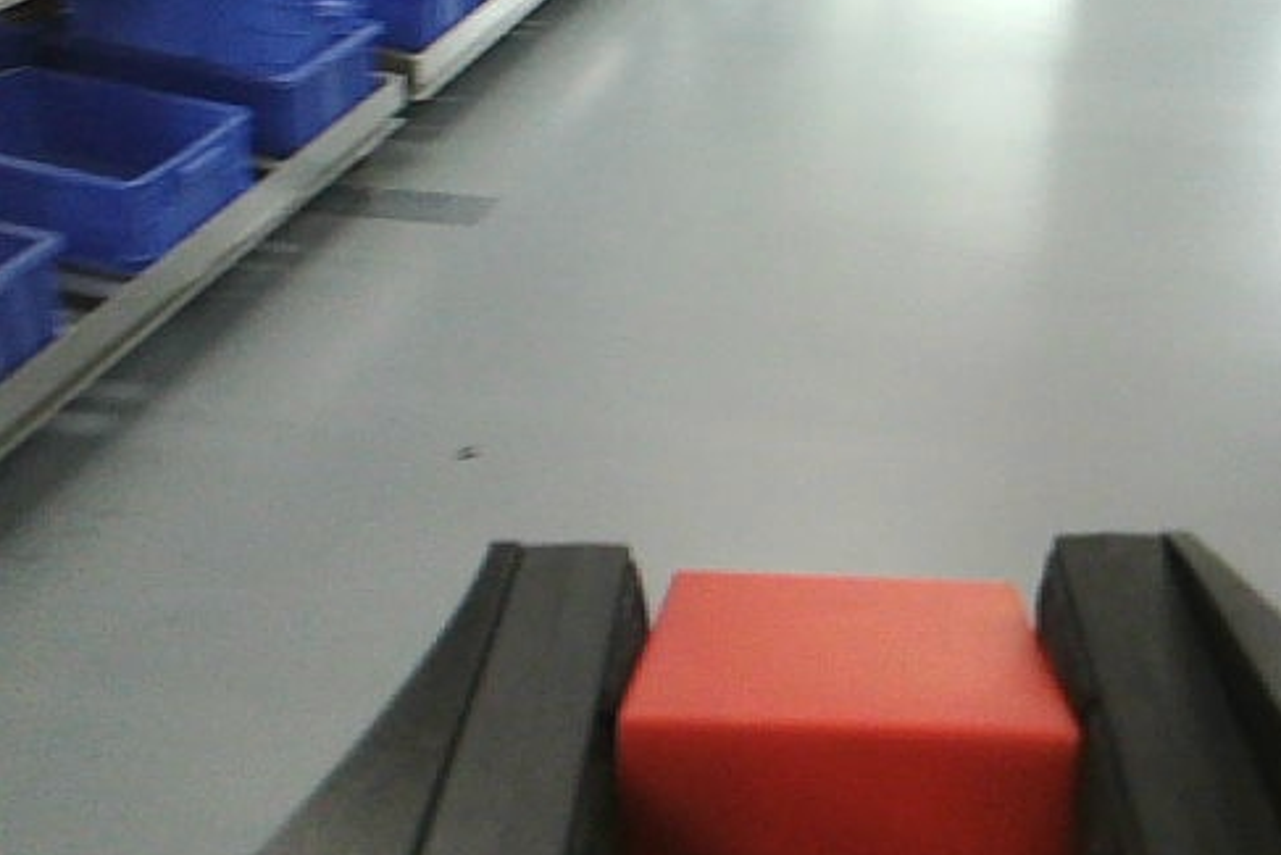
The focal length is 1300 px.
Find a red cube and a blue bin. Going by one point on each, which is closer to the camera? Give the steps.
Red cube: at (850, 748), depth ≈ 9.7 cm
Blue bin: at (114, 190), depth ≈ 181.2 cm
Comparison: 9.7 < 181.2
Answer: red cube
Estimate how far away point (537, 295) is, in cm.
229.5
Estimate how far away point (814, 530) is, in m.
1.730
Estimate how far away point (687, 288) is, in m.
2.304
